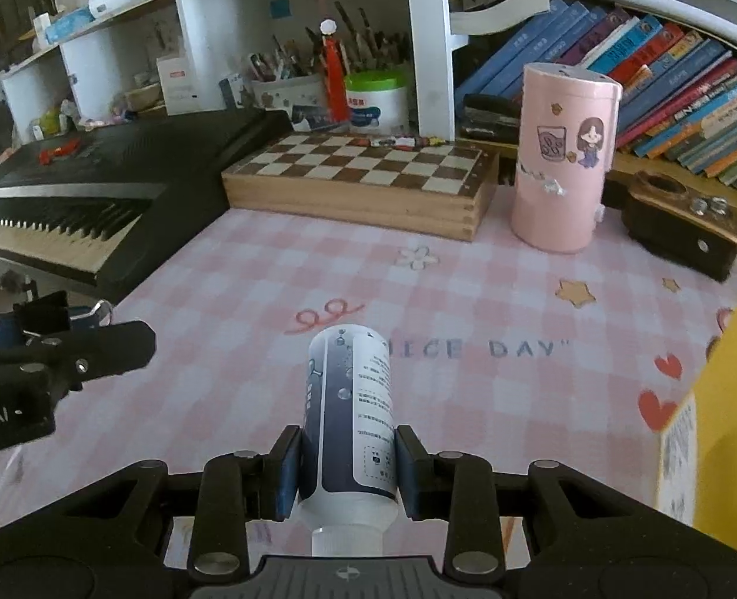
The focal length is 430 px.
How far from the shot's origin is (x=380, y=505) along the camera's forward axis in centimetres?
10.5

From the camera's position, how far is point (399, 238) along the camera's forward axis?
0.416 m

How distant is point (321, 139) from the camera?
0.528 m

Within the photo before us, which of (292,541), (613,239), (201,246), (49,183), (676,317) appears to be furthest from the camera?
(49,183)

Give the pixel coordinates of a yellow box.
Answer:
[732,428]

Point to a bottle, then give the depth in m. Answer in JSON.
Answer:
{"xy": [350, 404], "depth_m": 0.128}

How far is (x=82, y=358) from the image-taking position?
125 millimetres

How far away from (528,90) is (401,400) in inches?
10.67

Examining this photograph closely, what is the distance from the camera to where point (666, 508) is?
0.572ft

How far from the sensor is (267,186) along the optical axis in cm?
45.9

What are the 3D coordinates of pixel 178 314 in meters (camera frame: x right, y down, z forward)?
(-0.163, 0.011, 0.356)

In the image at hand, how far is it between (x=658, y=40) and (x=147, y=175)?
0.679 meters

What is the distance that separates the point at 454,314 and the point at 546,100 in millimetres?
192

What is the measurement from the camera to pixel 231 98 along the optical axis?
710 millimetres

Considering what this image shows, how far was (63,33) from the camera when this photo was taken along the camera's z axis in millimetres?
685

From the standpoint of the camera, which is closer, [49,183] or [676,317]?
[676,317]

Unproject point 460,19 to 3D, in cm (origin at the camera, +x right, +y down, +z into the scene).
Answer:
(11.0, -32.5, 42.7)

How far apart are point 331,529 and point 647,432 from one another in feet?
0.761

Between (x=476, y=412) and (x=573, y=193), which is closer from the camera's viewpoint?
(x=476, y=412)
